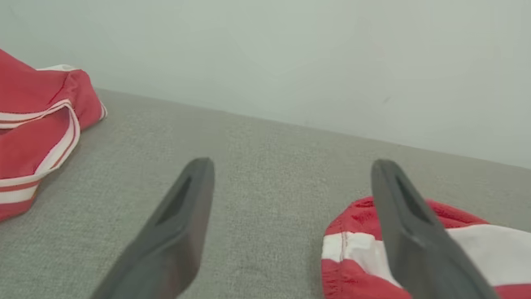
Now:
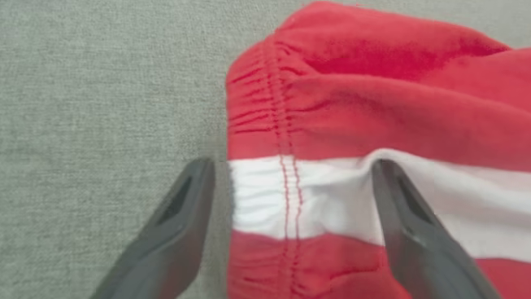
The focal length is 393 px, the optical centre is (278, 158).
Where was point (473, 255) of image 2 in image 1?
out of view
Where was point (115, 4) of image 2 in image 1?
[290, 188]
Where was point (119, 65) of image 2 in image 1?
[295, 226]
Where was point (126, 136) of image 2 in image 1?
[302, 268]
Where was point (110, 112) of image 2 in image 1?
[293, 253]
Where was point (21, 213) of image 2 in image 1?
out of view
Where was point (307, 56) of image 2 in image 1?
hidden
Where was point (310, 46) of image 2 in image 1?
hidden
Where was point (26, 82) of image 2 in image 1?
[250, 230]
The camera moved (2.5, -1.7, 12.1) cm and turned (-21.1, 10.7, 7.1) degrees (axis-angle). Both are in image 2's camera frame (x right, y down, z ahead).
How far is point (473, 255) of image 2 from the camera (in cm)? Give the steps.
Same point in image 1: out of view, so can't triangulate
Estimated depth ~ 11.2 cm
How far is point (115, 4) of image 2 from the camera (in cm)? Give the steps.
Same point in image 1: (290, 188)
Lens distortion: small
Without the rotation = (290, 188) rotated by (21.1, -10.7, -7.1) degrees = (209, 42)
Shift in x = 209 - 115 = 94 px
Pixels from centre = 209 - 278 = -69 px
Depth = (focal length * move right - pixels from centre * move ahead) / shift = (393 * 2.5 - (-69) * 12.1) / 94 = (982.5 - (-834.9)) / 94 = 1817.4 / 94 = 19.3 cm
